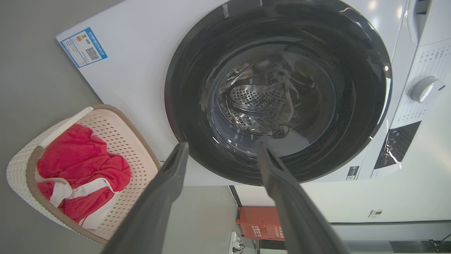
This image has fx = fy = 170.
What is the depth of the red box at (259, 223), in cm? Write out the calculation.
Real span ~ 39.3 cm
Endpoints: (259, 239), (260, 206)
Span in pixels = sqrt((260 - 259)**2 + (239 - 206)**2) = 33 px
Distance from the camera = focal length * real span / span in pixels = 170 * 39.3 / 33 = 202.5 cm
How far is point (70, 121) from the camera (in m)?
0.306
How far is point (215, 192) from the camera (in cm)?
138.4
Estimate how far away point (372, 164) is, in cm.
54.0
